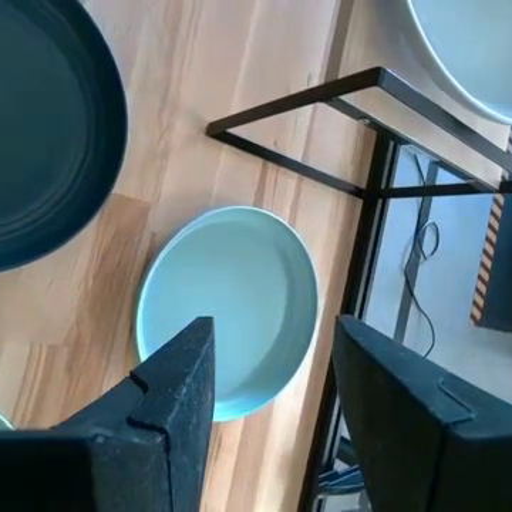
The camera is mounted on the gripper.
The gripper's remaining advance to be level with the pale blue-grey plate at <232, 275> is 287 millimetres.
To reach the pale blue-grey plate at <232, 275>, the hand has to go left.
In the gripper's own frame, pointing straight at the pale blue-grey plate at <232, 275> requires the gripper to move down.
